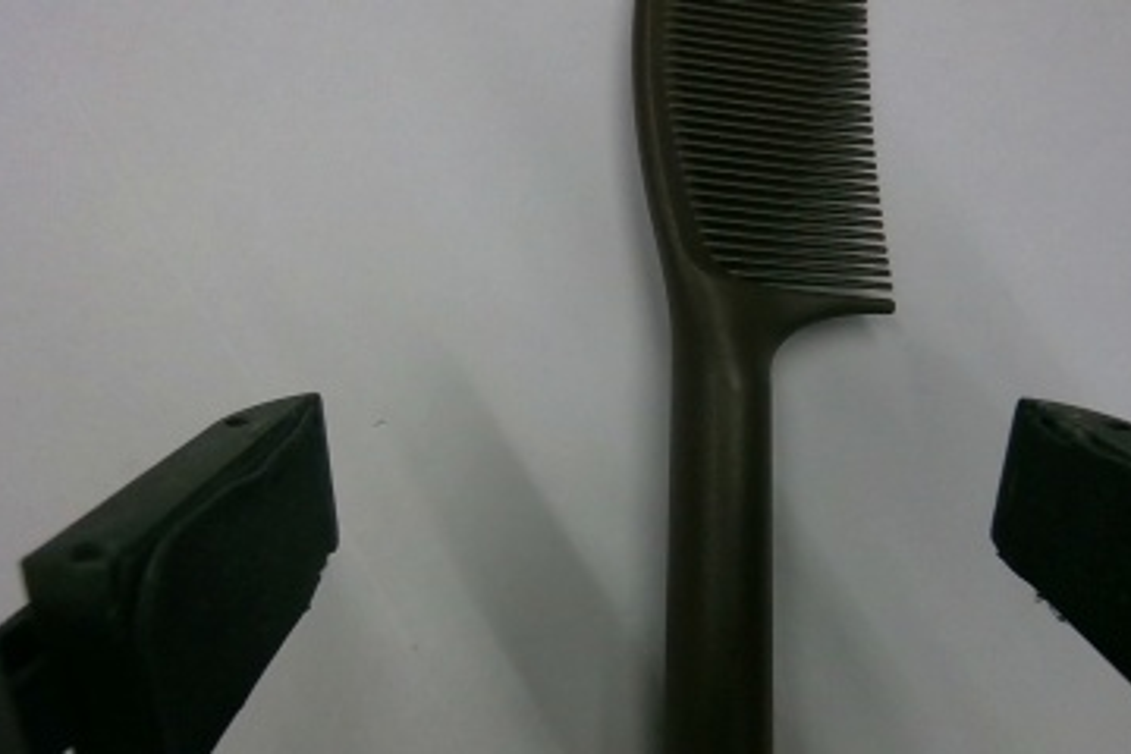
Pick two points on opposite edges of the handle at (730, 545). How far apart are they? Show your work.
Physical size ≈ 1.7 cm
Endpoints: (670, 545), (768, 545)
Apparent size = 768 − 670 = 98 px
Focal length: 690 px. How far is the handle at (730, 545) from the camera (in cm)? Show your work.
Distance = focal length × physical size / apparent size = 690 × 1.7 / 98 = 12.0 cm
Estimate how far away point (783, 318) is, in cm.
12.9
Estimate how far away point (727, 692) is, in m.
0.117
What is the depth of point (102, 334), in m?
0.131
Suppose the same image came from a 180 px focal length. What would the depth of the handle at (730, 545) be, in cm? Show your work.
Distance = focal length × physical size / apparent size = 180 × 1.7 / 98 = 3.1 cm
